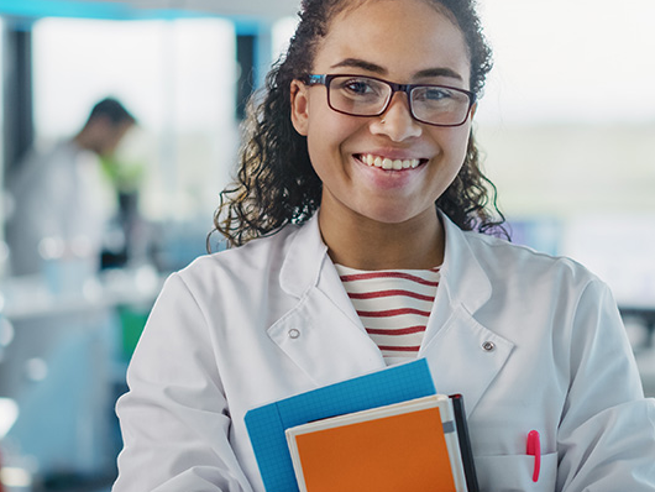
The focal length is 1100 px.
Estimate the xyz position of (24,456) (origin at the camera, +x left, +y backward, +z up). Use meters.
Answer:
(0.73, -2.68, -0.51)

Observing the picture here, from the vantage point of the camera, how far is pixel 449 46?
45.6 inches

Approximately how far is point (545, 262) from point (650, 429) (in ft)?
0.76

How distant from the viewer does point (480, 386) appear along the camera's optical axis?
117cm

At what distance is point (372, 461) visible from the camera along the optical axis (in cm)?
107

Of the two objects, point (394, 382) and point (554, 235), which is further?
point (554, 235)

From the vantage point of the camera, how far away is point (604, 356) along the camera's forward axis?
116 centimetres

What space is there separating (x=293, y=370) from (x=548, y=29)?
3946 millimetres

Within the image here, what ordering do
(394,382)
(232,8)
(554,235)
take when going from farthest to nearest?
(554,235) > (232,8) > (394,382)

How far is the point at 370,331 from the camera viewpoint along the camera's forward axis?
4.02 ft

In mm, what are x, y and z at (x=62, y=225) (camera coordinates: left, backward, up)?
(969, -4089, 74)

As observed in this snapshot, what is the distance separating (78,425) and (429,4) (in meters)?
1.91

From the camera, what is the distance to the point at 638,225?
13.3ft

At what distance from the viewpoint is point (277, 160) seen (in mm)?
1387

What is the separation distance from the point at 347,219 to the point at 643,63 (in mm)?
3820

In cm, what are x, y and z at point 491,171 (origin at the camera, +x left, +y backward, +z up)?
(-22, -150, 10)

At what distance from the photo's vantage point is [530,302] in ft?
3.98

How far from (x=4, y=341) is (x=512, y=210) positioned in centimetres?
260

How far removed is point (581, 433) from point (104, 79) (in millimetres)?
2832

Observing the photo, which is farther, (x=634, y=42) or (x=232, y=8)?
(x=634, y=42)

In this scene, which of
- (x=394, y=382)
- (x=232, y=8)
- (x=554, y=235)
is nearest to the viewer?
(x=394, y=382)

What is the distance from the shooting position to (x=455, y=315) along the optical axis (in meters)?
1.20

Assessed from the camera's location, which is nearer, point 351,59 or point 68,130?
point 351,59
